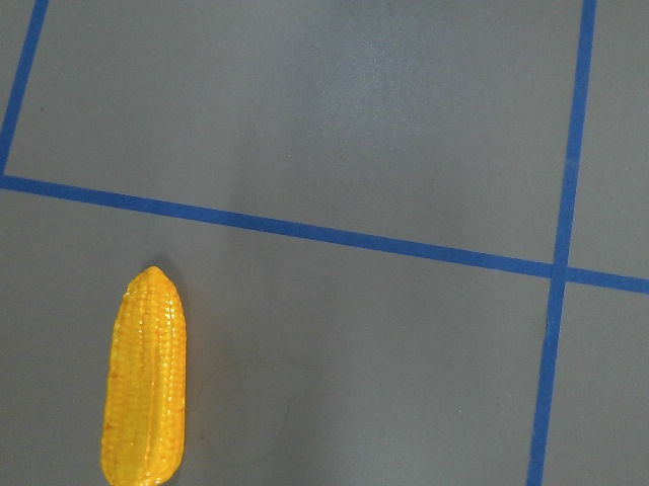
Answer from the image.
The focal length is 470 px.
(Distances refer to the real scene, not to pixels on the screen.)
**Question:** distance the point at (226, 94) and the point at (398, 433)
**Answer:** Approximately 265 mm.

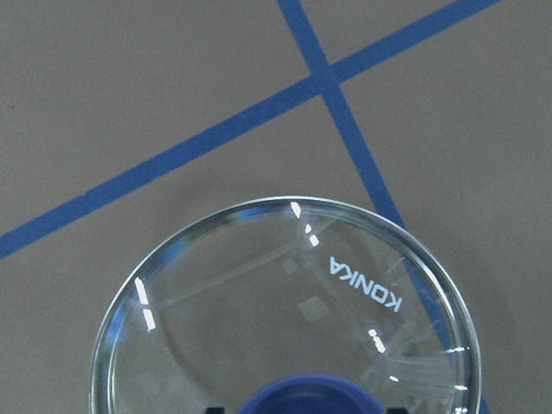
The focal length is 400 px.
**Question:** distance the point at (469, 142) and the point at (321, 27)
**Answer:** Approximately 96 mm.

